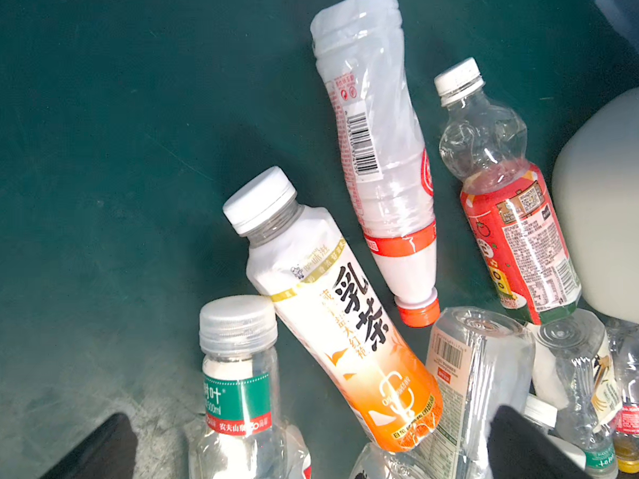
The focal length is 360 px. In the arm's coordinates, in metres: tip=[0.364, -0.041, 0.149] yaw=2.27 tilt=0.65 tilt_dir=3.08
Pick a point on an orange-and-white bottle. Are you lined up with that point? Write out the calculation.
Orange-and-white bottle: pixel (306, 271)
Going straight down, the gripper lands at: (216, 319)
Offset right in the image ≈ 0.047 m
Offset up in the image ≈ 0.020 m
Image right, in the arm's axes = (cos(yaw), sin(yaw)) = (cos(2.27), sin(2.27)) = (-0.644, 0.765)
Image up, in the arm's axes = (-sin(yaw), cos(yaw)) = (-0.765, -0.644)
Move = offset right × image right + offset up × image up = 0.047 × (-0.644, 0.765) + 0.020 × (-0.765, -0.644) = (-0.046, 0.023) m
Target = tip + move = (0.364, -0.041) + (-0.046, 0.023) = (0.318, -0.018) m
Distance to move = √((-0.046)² + 0.023²) = 0.051 m
Lined up (within 0.02 m)? 0.051 ≥ 0.02, so no
